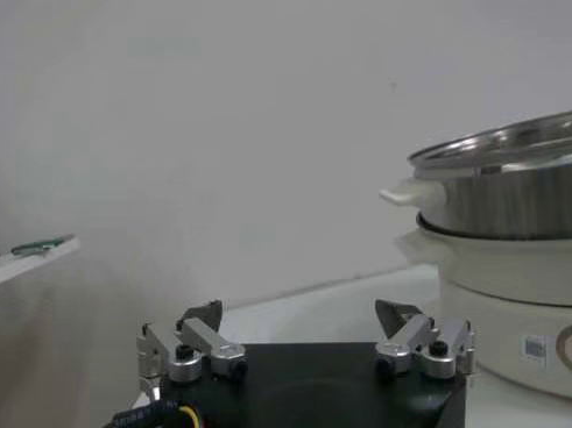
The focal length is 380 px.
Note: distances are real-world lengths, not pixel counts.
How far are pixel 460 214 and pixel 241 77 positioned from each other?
0.466 m

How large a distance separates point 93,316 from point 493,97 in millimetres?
848

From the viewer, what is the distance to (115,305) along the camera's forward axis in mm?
744

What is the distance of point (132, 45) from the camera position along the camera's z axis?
0.670 meters

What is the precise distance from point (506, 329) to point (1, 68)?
0.877 metres

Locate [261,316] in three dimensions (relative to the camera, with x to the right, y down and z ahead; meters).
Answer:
(-0.042, 0.175, 0.650)

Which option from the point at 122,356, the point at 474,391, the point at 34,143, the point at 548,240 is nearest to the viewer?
the point at 548,240

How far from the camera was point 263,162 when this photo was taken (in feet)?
2.266

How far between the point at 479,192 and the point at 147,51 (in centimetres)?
59.9

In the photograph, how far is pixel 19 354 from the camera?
769mm

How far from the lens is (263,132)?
0.682m

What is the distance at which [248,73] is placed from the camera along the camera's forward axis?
26.31 inches

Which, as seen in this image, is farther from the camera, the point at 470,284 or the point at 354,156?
the point at 354,156

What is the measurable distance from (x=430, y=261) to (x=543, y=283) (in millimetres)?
100

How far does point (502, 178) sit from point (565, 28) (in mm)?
525

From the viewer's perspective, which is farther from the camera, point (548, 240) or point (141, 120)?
point (141, 120)

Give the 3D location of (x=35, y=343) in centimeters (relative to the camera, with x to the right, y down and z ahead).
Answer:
(-51.2, 26.5, 76.4)

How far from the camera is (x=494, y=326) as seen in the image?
0.347 meters

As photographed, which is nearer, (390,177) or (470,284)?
(470,284)

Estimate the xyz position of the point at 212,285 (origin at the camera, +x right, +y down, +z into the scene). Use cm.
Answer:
(-14.1, 13.7, 73.0)

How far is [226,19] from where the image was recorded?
656 millimetres

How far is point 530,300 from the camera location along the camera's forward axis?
1.039ft

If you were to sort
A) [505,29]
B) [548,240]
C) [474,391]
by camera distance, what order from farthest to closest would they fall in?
[505,29] → [474,391] → [548,240]
